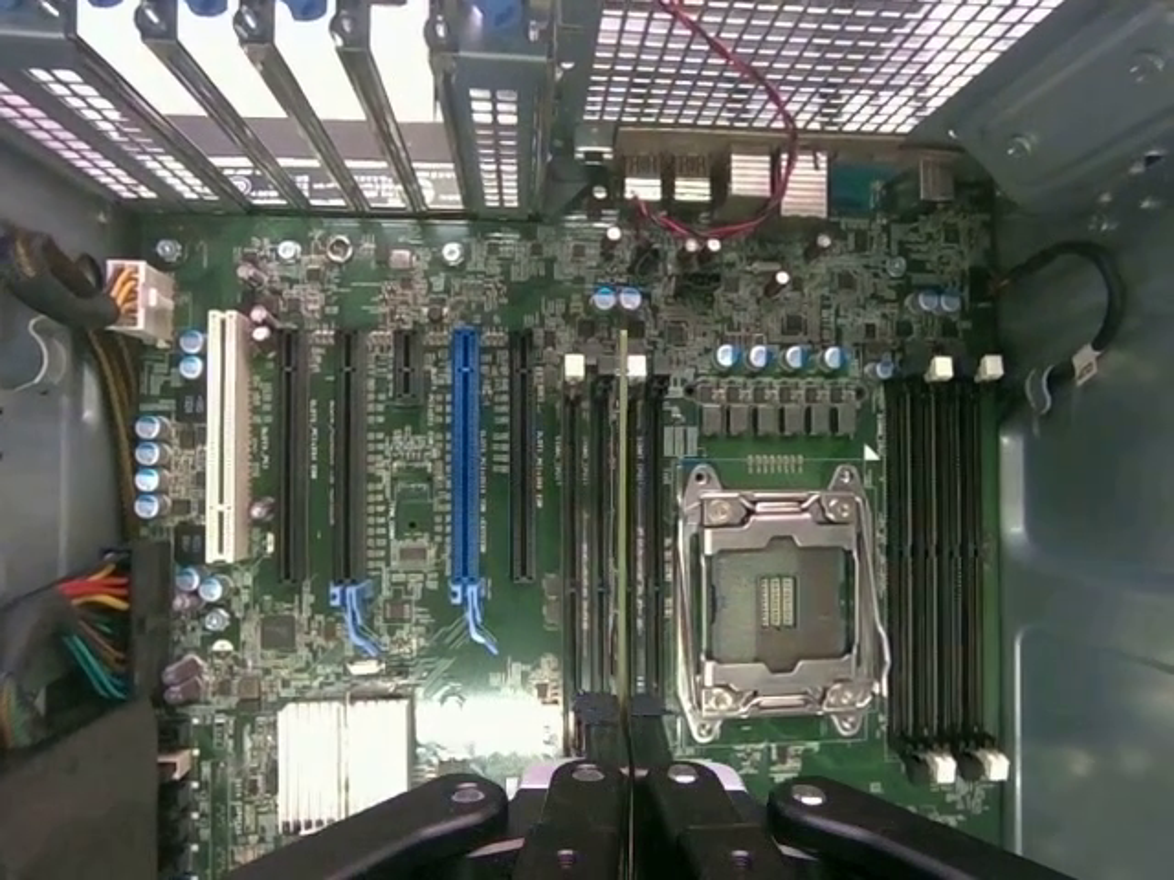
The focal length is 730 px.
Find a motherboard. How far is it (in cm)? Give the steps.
Position in the image: (487, 472)
Edge pixels: (174, 547), (995, 521)
Size in pixels = sqrt((995 - 174)^2 + (547 - 521)^2) = 821 px
Physical size: about 31.2 cm
Distance = focal length * physical size / size in pixels = 730 * 31.2 / 821 = 27.7 cm
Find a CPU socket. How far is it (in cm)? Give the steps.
Position in the image: (776, 609)
Edge pixels: (776, 492), (784, 716)
Size in pixels = sqrt((784 - 776)^2 + (716 - 492)^2) = 224 px
Physical size: about 8.5 cm
Distance = focal length * physical size / size in pixels = 730 * 8.5 / 224 = 27.7 cm
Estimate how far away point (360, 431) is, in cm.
26.4
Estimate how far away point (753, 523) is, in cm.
27.0
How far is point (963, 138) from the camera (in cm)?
23.7
